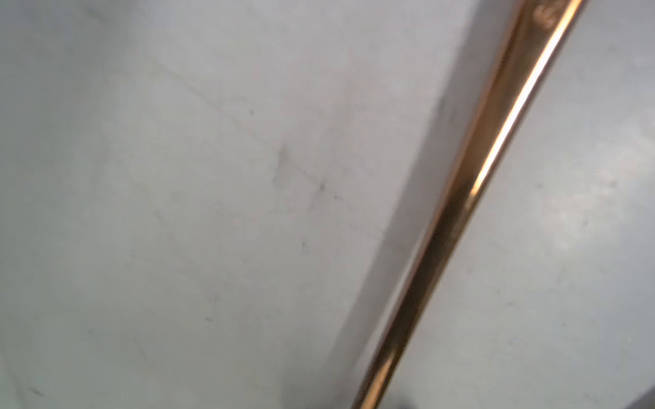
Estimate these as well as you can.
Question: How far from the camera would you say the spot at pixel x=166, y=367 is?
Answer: 0.091 metres

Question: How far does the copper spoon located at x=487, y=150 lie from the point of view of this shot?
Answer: 0.059 metres

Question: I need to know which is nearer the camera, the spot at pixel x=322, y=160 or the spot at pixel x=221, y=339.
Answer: The spot at pixel x=322, y=160

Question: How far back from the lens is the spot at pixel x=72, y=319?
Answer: 0.087 metres

